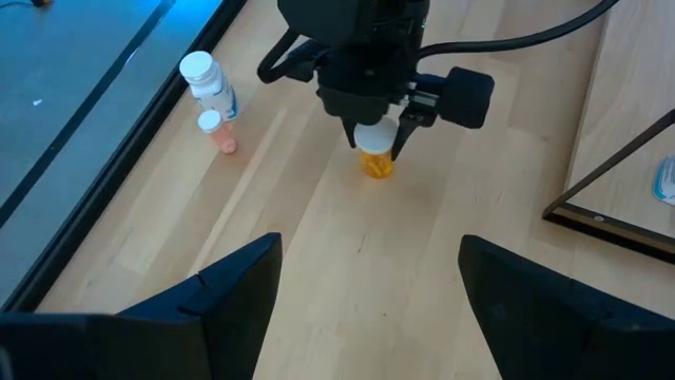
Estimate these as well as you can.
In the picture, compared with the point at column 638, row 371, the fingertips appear higher.
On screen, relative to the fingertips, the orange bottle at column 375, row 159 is higher.
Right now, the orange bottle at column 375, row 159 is 10 in from the gripper tips.
